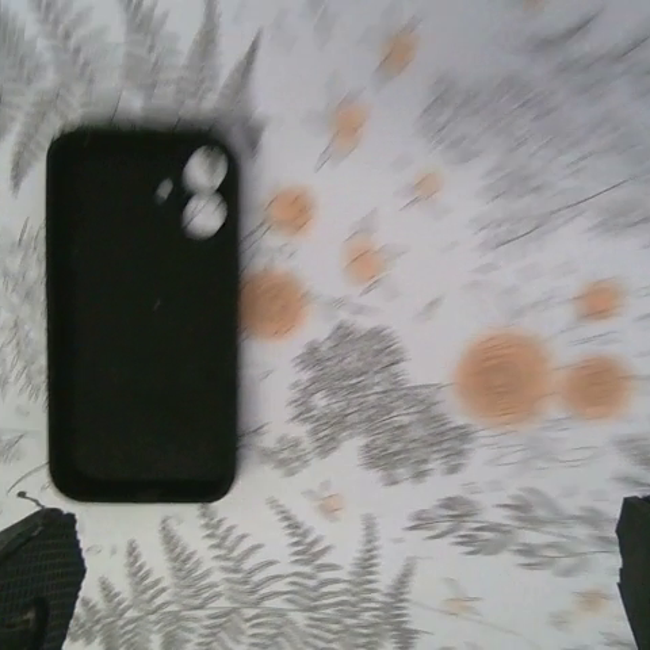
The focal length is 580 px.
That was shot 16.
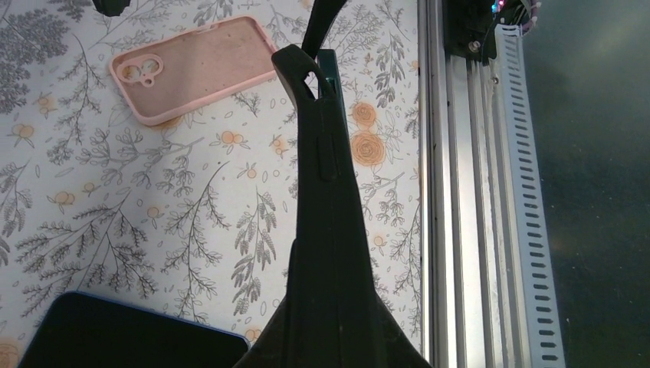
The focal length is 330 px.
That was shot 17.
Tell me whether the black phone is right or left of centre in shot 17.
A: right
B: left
B
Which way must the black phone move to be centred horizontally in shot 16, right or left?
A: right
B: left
A
